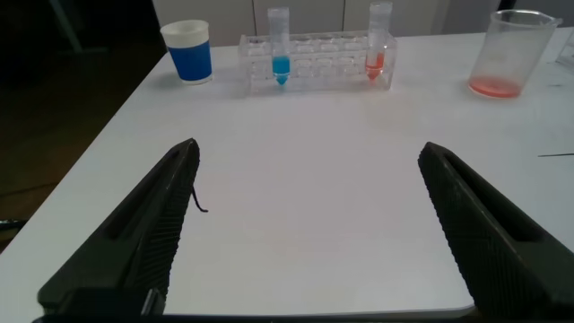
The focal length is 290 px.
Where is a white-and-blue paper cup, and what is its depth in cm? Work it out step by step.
Position in the image: (186, 34)
Opposite edges: (183, 20), (189, 84)
Size in the image = sqrt((189 - 183)**2 + (84 - 20)**2) = 64 px
Actual size ~ 10.7 cm
Depth = focal length * actual size / size in the image = 290 * 10.7 / 64 = 48.5 cm
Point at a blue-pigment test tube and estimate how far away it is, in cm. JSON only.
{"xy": [278, 13], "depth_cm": 41.3}
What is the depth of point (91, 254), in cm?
6.9
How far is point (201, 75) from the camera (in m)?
0.507
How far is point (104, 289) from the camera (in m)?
0.062
